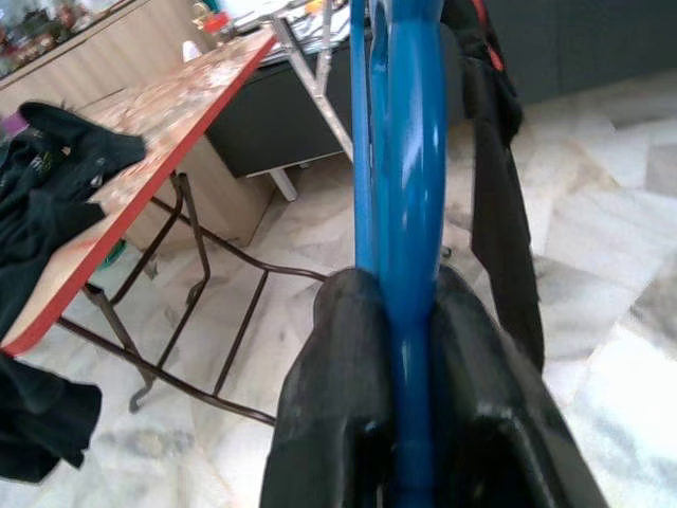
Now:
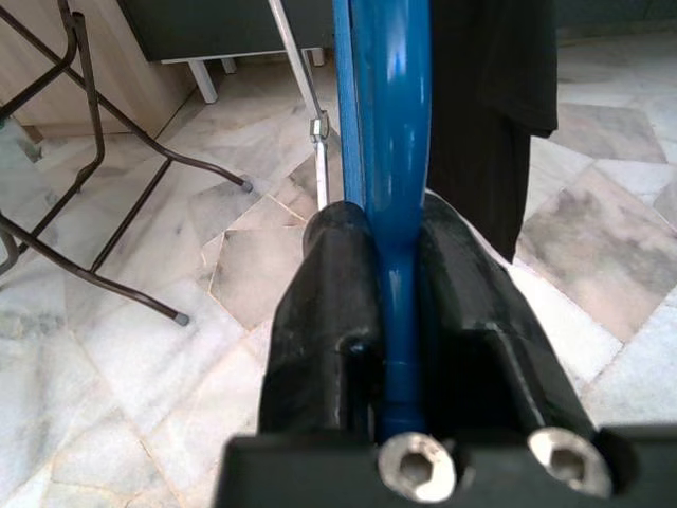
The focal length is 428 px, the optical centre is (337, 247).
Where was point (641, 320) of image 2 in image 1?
out of view
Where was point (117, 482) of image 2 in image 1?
out of view
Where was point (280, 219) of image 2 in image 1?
hidden
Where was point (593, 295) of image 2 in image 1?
out of view
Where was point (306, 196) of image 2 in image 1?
hidden
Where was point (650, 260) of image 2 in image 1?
out of view
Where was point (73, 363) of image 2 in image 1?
[207, 482]
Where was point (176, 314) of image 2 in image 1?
hidden
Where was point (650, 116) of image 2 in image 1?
out of view
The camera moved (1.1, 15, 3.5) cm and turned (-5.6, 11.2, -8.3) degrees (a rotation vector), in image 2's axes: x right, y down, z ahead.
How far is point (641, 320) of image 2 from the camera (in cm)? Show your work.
Match in image 1: out of view, so can't triangulate
Depth ≈ 83.5 cm
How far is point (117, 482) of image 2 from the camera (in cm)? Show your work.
Match in image 1: out of view, so can't triangulate
Depth ≈ 79.6 cm
